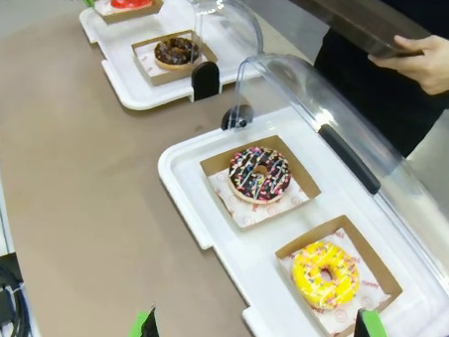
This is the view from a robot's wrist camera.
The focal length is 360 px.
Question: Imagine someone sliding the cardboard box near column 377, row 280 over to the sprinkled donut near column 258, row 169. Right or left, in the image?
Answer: Left.

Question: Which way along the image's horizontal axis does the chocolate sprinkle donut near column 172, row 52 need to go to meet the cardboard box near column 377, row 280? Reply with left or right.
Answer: Right.

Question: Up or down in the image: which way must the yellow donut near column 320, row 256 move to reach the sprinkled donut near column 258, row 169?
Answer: Up.

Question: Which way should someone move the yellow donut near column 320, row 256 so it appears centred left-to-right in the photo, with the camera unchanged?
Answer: Left.

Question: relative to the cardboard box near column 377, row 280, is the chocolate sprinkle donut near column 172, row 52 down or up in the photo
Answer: Up.

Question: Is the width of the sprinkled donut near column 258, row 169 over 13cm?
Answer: No.

